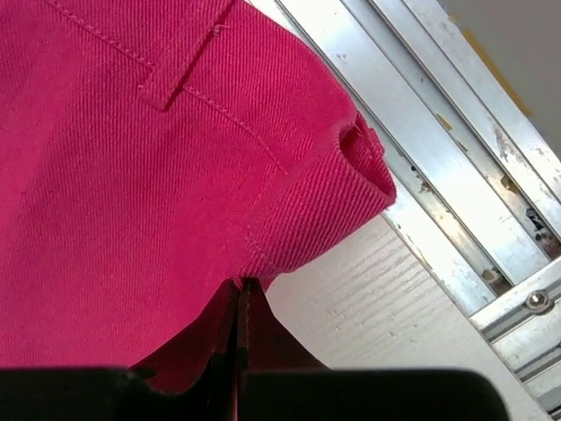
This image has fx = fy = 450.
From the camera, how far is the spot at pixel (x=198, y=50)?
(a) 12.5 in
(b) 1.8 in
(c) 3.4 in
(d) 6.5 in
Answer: d
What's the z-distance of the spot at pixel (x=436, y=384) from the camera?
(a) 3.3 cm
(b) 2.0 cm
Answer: a
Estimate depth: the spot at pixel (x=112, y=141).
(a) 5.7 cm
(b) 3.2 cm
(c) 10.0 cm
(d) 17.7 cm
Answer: d
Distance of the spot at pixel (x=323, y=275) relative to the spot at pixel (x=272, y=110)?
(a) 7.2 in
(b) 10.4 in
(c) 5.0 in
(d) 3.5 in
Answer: d
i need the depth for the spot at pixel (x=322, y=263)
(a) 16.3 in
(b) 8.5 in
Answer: b
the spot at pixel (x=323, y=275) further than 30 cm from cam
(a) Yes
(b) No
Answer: b
